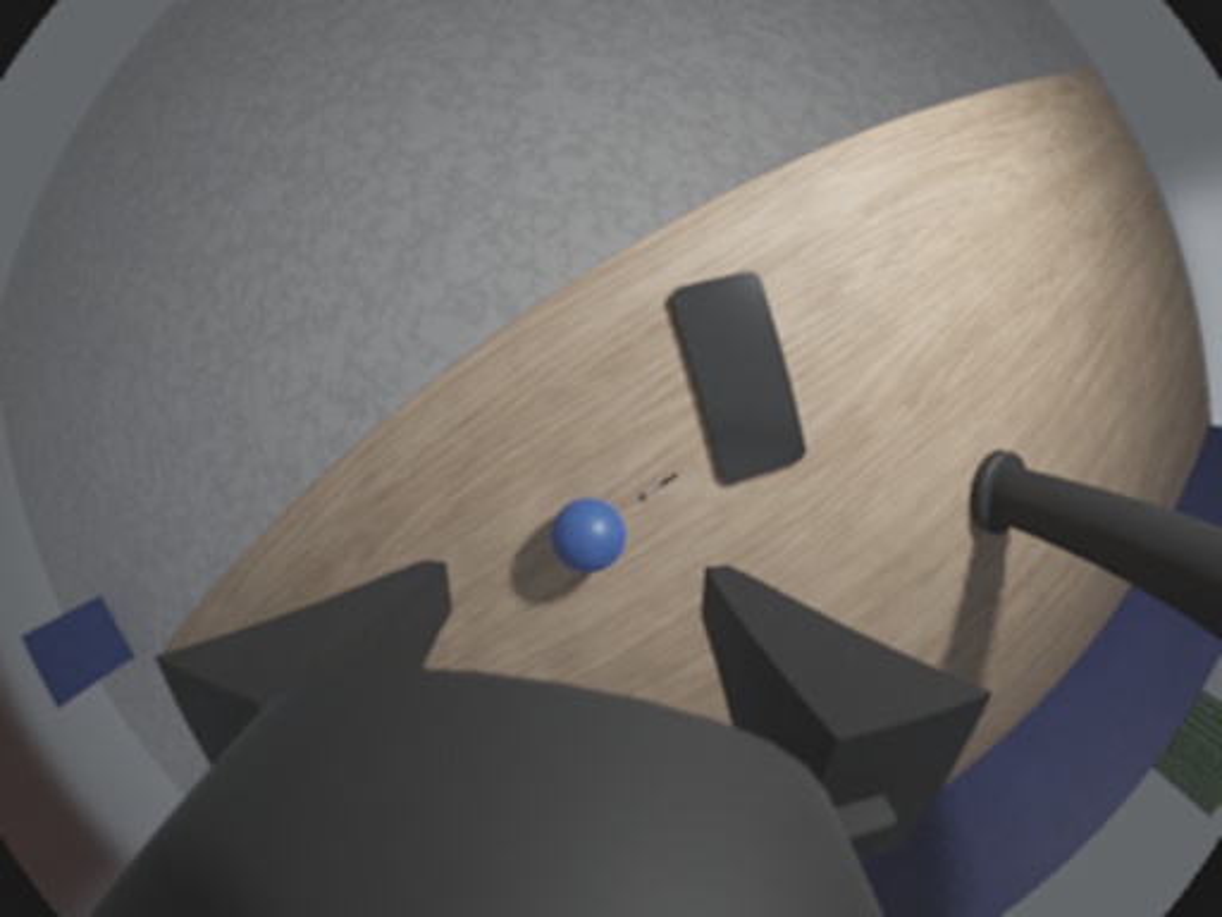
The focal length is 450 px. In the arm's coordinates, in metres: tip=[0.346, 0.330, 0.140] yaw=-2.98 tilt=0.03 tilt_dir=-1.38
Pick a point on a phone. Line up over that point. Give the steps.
Phone: pixel (741, 373)
Spot straight below the gripper: (596, 463)
Offset right in the image ~ 0.111 m
Offset up in the image ~ 0.071 m
Image right, in the arm's axes = (cos(yaw), sin(yaw)) = (cos(-2.98), sin(-2.98)) = (-0.987, -0.161)
Image up, in the arm's axes = (-sin(yaw), cos(yaw)) = (0.161, -0.987)
Move = offset right * image right + offset up * image up = 0.111 * (-0.987, -0.161) + 0.071 * (0.161, -0.987) = (-0.098, -0.088) m
New position = tip + move = (0.346, 0.330) + (-0.098, -0.088) = (0.248, 0.242) m
Distance to move = sqrt((-0.098)**2 + (-0.088)**2) = 0.132 m
Already lined up (within 0.02 m)? 0.132 >= 0.02, so no
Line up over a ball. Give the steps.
Ball: pixel (588, 536)
Spot straight below the gripper: (596, 463)
Offset right in the image ~ -0.005 m
Offset up in the image ~ -0.042 m
Image right, in the arm's axes = (cos(yaw), sin(yaw)) = (cos(-2.98), sin(-2.98)) = (-0.987, -0.161)
Image up, in the arm's axes = (-sin(yaw), cos(yaw)) = (0.161, -0.987)
Move = offset right * image right + offset up * image up = -0.005 * (-0.987, -0.161) + (-0.042) * (0.161, -0.987) = (-0.002, 0.042) m
New position = tip + move = (0.346, 0.330) + (-0.002, 0.042) = (0.344, 0.372) m
Distance to move = sqrt((-0.002)**2 + 0.042**2) = 0.042 m
Already lined up (within 0.02 m)? 0.042 >= 0.02, so no
